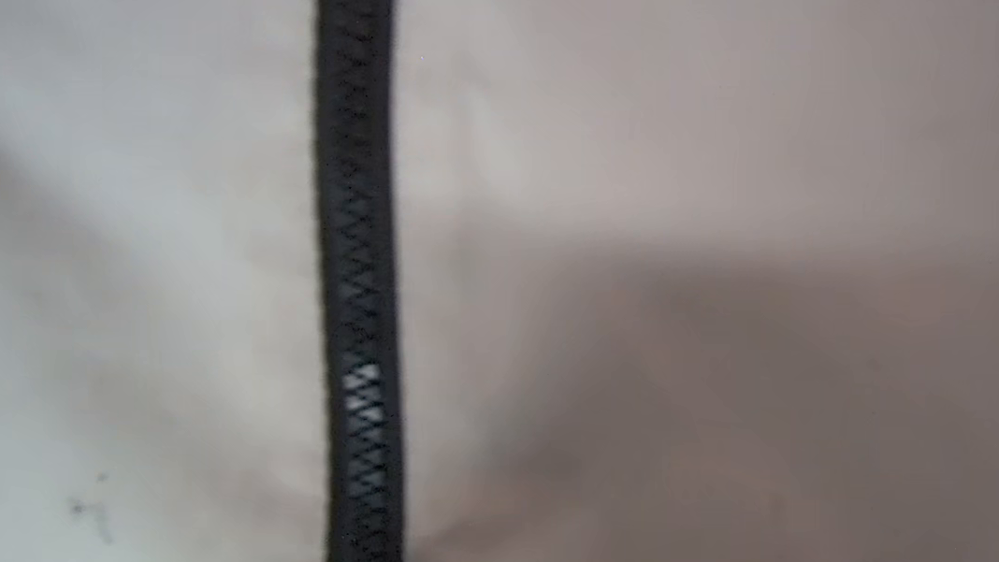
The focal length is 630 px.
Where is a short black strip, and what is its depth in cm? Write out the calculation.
Position in the image: (353, 141)
Edges: (325, 342), (396, 341)
Span in pixels = sqrt((396 - 325)**2 + (342 - 341)**2) = 71 px
Physical span ~ 1.1 cm
Distance from the camera = focal length * physical span / span in pixels = 630 * 1.1 / 71 = 9.8 cm
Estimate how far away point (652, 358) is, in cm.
9.6
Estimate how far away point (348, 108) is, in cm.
9.4
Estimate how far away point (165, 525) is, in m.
0.104
